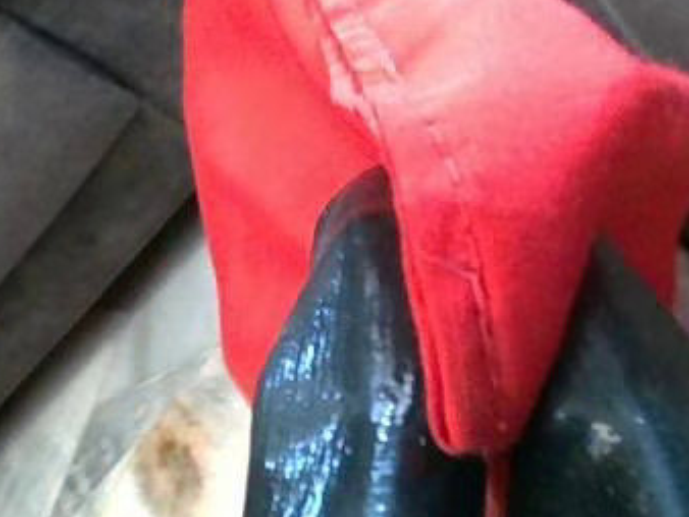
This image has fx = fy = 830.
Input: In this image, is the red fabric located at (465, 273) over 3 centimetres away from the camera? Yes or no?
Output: Yes.
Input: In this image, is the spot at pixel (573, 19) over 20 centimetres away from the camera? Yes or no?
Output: No.
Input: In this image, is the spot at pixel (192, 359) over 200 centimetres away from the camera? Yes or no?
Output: No.
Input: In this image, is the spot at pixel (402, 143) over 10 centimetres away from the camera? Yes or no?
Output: No.
